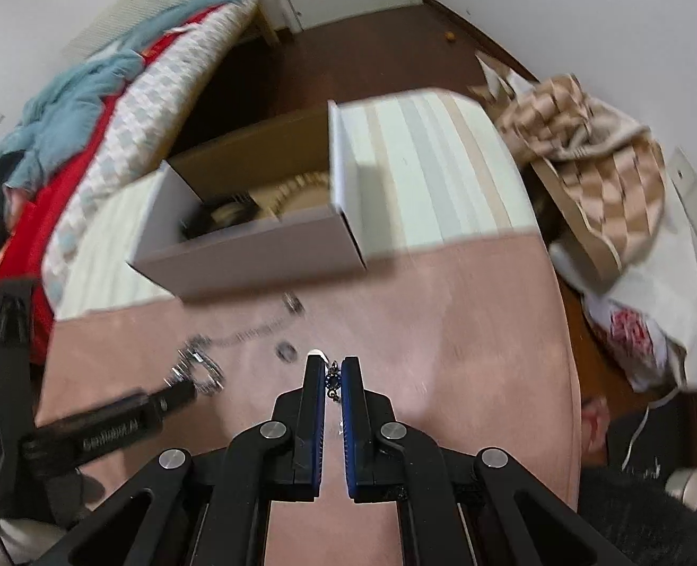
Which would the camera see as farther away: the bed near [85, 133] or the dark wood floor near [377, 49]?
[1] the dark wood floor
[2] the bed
1
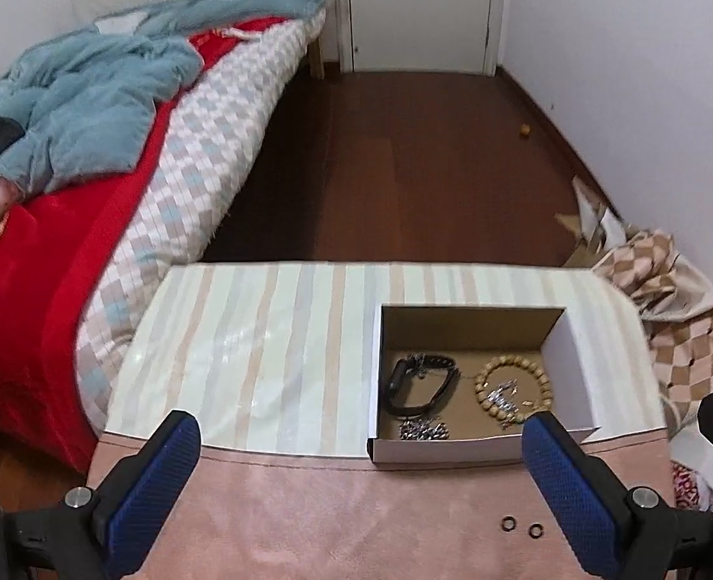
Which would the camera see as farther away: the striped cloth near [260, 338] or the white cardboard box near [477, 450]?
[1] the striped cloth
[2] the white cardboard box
1
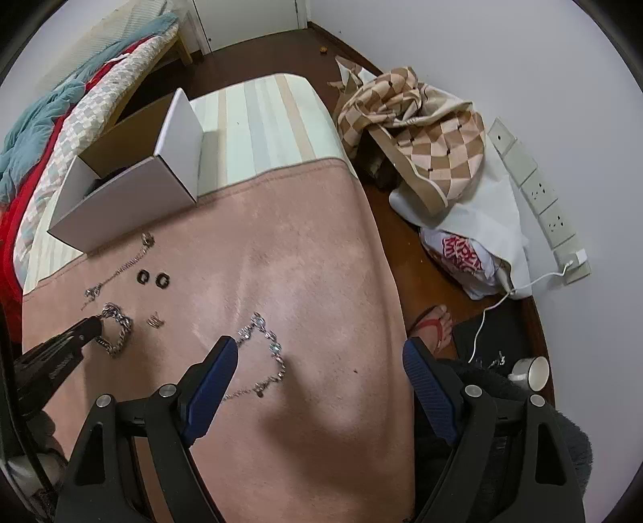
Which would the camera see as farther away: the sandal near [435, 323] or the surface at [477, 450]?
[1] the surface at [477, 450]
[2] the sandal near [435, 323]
2
